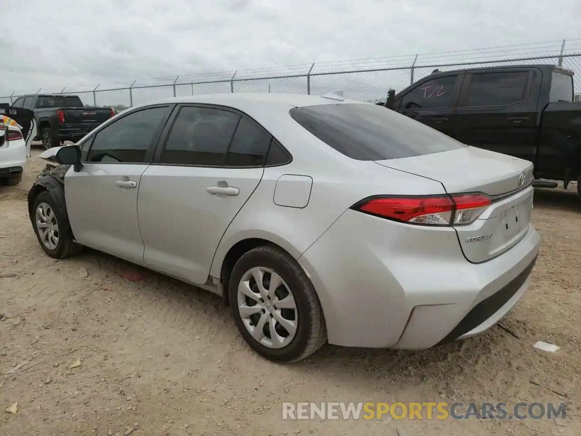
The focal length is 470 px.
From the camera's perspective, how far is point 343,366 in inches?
108

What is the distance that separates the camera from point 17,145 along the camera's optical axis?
7.61 m

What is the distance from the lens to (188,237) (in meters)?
3.04

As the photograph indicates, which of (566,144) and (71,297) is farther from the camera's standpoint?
(566,144)

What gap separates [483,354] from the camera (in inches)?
110

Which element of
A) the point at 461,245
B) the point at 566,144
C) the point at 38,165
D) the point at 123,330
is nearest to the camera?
the point at 461,245

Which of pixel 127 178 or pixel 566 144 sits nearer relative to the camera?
pixel 127 178

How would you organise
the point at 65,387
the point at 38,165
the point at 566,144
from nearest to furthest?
the point at 65,387
the point at 566,144
the point at 38,165

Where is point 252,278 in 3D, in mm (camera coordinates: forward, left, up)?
(2715, 221, -350)

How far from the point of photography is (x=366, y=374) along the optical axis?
2660mm

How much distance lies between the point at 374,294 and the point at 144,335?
1.67 m

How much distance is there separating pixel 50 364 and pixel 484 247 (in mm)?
2502

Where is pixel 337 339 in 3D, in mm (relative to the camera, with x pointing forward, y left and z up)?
(2418, -244, -624)

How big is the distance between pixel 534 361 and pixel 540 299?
3.01 feet

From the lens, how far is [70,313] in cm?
338

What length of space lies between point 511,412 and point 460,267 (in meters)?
0.80

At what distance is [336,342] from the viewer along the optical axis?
95.8 inches

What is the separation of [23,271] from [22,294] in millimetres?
531

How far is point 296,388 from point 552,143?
5152 millimetres

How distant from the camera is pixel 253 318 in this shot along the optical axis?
2.79 metres

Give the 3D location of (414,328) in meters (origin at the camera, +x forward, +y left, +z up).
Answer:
(2.21, -0.58, -0.52)

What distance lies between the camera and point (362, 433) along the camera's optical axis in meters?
2.21
